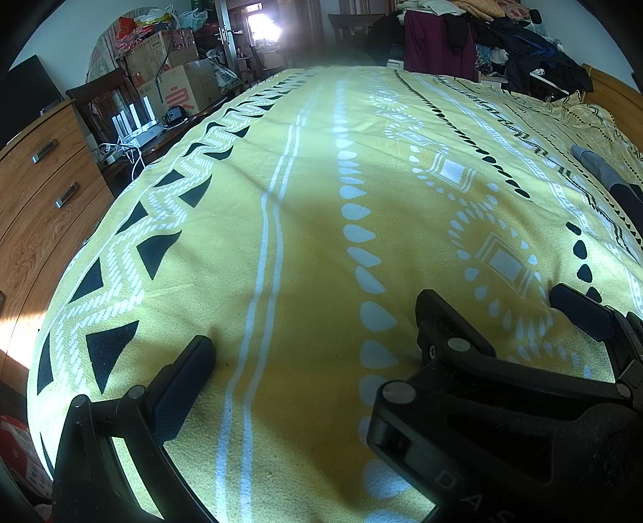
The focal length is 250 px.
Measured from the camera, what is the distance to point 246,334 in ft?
0.34

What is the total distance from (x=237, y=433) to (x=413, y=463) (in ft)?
0.20

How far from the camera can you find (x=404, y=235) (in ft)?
0.44

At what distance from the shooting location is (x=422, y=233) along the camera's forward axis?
0.438 ft

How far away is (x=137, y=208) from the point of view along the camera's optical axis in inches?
7.29

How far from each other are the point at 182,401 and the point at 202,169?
217mm

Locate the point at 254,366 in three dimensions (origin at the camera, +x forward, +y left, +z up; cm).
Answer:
(9.3, 2.7, -3.9)

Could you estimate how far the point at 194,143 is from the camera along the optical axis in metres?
0.28

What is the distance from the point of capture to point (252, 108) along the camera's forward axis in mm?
360

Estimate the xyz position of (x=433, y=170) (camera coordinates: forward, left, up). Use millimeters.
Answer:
(181, -95, 83)

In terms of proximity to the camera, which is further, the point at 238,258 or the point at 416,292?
the point at 238,258

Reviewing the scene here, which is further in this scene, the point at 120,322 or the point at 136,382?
the point at 120,322

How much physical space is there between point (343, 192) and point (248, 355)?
119mm

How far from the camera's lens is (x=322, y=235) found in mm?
137

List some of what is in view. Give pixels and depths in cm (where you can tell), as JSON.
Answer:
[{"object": "wooden dresser", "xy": [43, 194]}, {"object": "dark chair", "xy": [108, 108]}, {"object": "yellow patterned blanket", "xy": [312, 225], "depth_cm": 14.4}]

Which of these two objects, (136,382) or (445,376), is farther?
(136,382)

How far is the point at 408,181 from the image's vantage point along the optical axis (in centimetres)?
16.9

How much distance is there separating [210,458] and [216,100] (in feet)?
5.64
